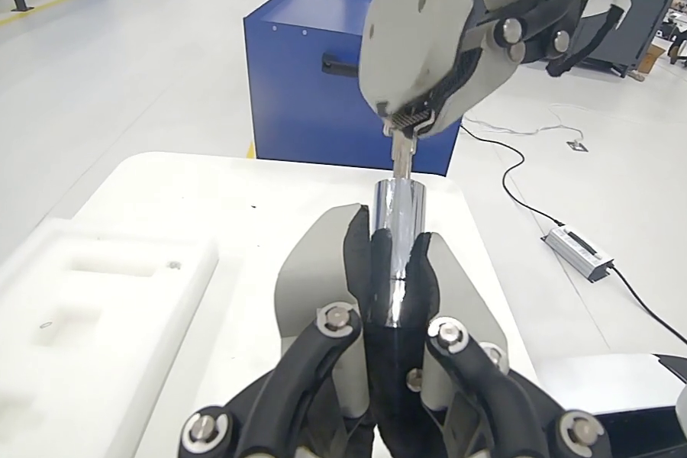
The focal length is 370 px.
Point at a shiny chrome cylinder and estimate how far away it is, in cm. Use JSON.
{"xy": [398, 208], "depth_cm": 11.6}
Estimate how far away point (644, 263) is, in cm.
167.4
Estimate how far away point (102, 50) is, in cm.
255.0
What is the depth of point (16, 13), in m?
2.995
